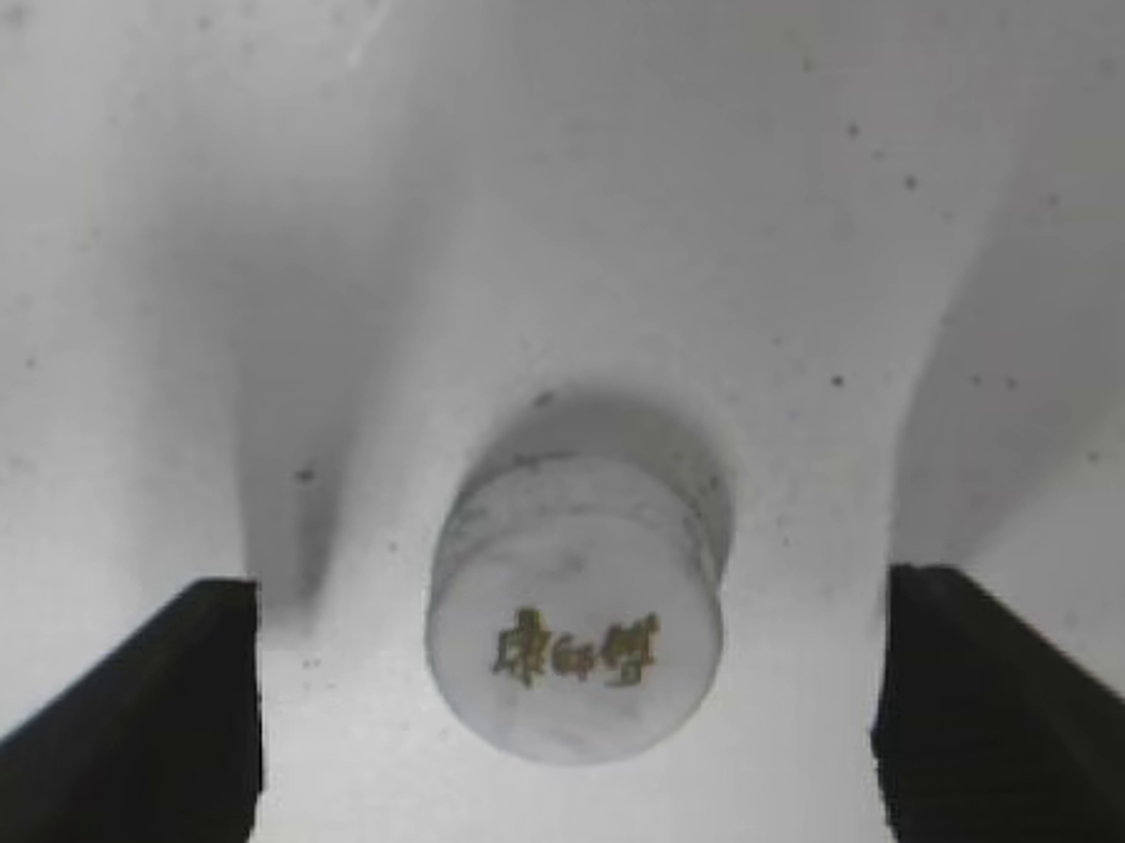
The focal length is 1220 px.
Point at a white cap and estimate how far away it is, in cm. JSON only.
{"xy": [572, 627], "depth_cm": 11.0}
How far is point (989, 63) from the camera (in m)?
0.102
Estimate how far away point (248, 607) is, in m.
0.115
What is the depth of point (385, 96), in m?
0.105
